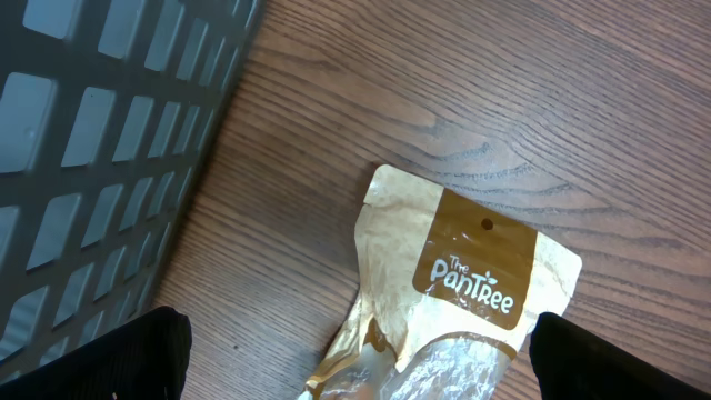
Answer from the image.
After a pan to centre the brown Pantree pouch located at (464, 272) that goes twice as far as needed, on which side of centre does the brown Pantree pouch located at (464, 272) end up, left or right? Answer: left
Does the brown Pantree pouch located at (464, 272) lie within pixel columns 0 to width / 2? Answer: no
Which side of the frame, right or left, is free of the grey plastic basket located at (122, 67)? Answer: right
